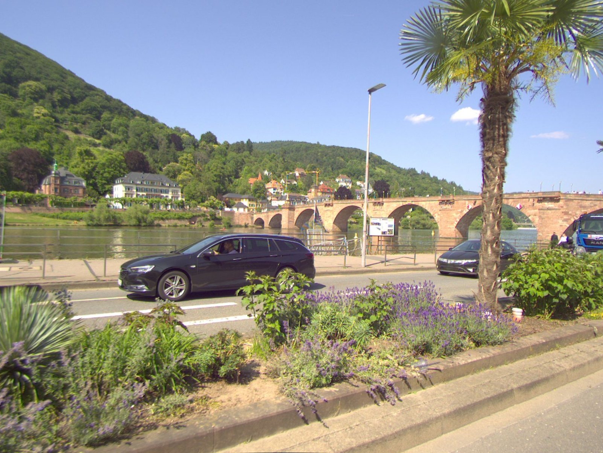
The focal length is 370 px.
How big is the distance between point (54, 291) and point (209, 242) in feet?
12.1

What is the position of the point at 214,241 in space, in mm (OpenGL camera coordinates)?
(-2038, -323, -8595)

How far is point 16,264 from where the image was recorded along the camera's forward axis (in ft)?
35.0

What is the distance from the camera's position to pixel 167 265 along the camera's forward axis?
7972mm

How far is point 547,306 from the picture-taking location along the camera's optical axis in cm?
574

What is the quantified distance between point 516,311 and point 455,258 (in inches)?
373

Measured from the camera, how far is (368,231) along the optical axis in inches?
843

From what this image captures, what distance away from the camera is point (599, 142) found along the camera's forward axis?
977 cm

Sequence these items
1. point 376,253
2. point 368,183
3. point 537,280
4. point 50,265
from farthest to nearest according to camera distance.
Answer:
point 376,253 → point 368,183 → point 50,265 → point 537,280

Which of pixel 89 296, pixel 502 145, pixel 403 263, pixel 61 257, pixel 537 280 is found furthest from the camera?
pixel 403 263

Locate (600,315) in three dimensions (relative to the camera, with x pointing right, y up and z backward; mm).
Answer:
(4299, -1227, -5529)

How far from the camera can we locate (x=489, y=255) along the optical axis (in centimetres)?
513

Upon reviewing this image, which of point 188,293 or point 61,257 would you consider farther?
point 61,257

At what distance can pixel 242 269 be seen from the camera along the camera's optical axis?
405 centimetres

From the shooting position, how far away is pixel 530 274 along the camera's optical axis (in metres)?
5.68

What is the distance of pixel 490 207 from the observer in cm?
514

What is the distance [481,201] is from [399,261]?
12.7 meters

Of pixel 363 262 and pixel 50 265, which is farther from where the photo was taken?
pixel 363 262

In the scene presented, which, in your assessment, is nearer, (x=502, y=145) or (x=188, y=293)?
(x=502, y=145)

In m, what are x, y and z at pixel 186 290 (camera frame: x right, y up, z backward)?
(-2.80, -1.49, -8.88)

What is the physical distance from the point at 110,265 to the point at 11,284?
3.20m

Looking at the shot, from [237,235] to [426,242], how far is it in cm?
1844

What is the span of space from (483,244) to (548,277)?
1292mm
